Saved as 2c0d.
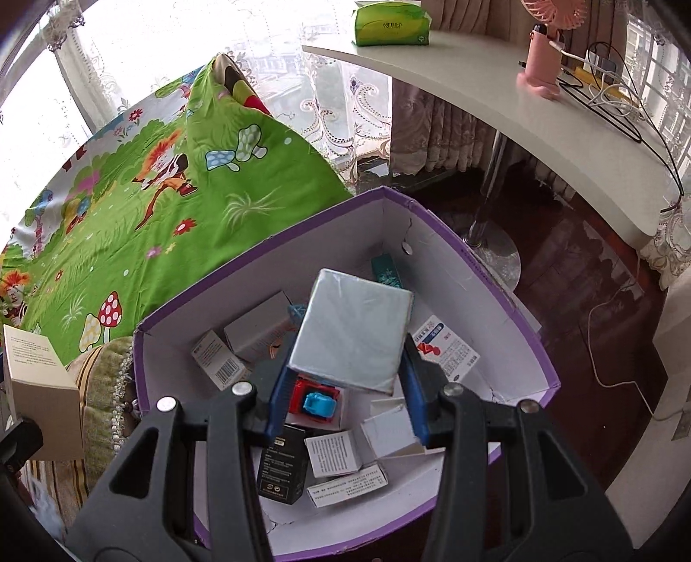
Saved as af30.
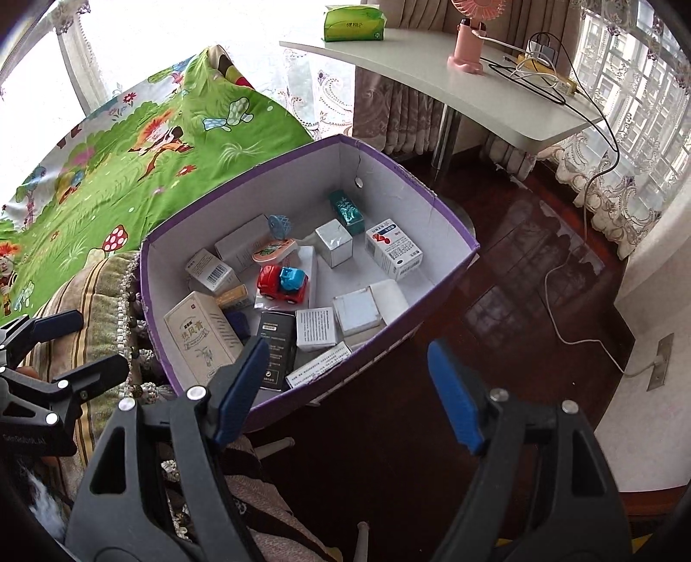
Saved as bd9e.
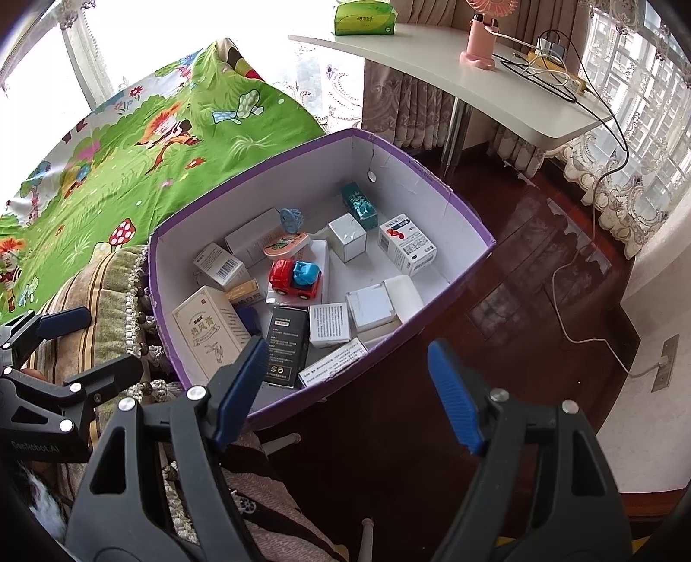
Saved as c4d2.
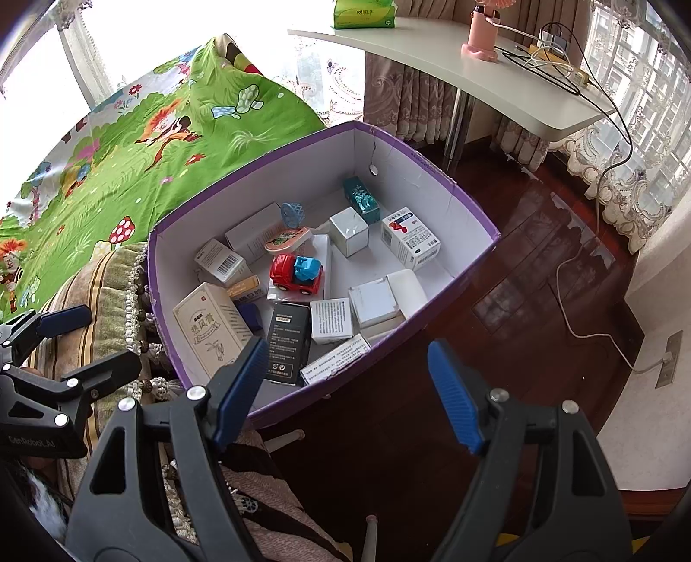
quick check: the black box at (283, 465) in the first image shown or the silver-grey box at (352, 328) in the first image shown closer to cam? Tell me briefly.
The closer one is the silver-grey box.

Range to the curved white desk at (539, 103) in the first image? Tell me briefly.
19.3cm from the camera.

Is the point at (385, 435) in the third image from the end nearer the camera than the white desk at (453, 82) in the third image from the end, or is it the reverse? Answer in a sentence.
It looks like the white desk at (453, 82) in the third image from the end is nearer.

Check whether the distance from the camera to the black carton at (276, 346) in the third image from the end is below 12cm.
no

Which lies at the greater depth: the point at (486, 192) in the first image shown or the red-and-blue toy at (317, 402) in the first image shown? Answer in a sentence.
That would be the point at (486, 192) in the first image shown.

